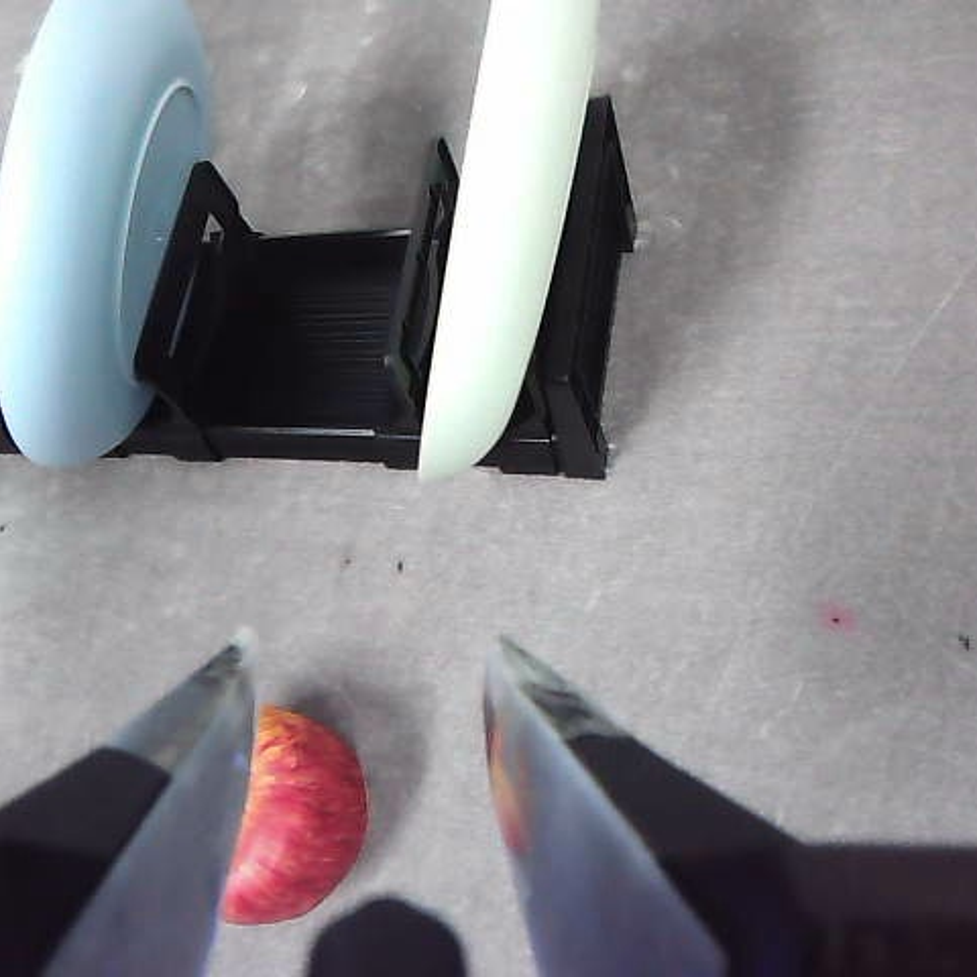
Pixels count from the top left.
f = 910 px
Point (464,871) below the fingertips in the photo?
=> Yes.
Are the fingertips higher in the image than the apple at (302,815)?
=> Yes.
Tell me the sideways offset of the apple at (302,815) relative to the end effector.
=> 2.2 cm left to line up with the apple at (302,815).
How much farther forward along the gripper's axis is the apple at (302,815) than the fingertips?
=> Approximately 11.9 cm.
